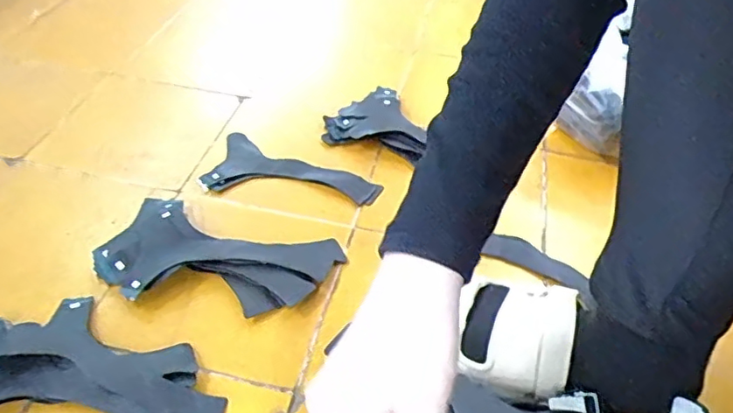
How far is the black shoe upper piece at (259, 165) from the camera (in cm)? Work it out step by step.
Endpoints: (202, 174), (381, 192)
Real span ≈ 20.6 cm
Span in the image = √((381 − 202)² + (192 − 174)²) = 180 px
Focal length ≈ 590 px
Depth = focal length × real span ÷ span in the image = 590 × 20.6 ÷ 180 = 67.5 cm
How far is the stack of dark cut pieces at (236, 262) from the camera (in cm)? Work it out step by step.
Endpoints: (101, 245), (325, 278)
Real span ≈ 22.0 cm
Span in the image = √((325 − 101)² + (278 − 245)²) = 226 px
Depth = focal length × real span ÷ span in the image = 590 × 22.0 ÷ 226 = 57.4 cm
